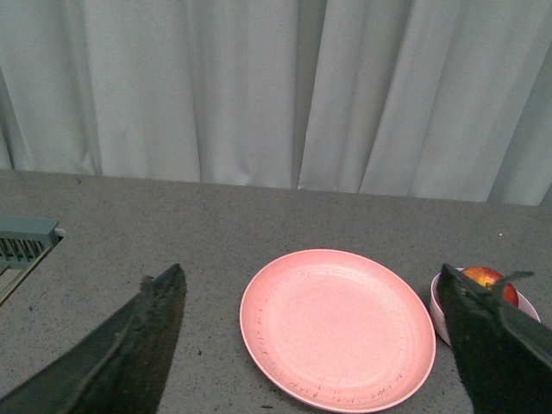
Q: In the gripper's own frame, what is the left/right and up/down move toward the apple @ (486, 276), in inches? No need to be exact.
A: Move 9 in right and 8 in down.
